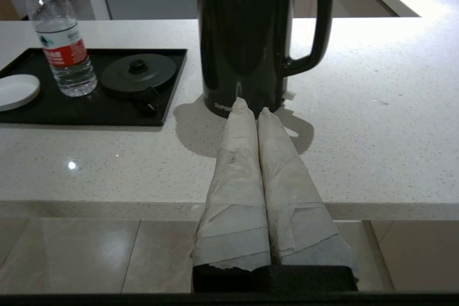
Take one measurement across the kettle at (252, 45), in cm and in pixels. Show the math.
Physical span ~ 17.4 cm
Edges: (199, 45), (327, 45)
Span in pixels = 327 - 199 = 128 px
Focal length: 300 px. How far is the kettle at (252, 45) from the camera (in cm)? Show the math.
Depth = focal length * physical span / span in pixels = 300 * 17.4 / 128 = 40.8 cm
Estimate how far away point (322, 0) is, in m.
0.345
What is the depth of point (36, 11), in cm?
42.6
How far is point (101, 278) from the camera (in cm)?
112.0
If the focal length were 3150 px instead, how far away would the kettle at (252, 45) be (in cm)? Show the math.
Depth = focal length * physical span / span in pixels = 3150 * 17.4 / 128 = 428.2 cm
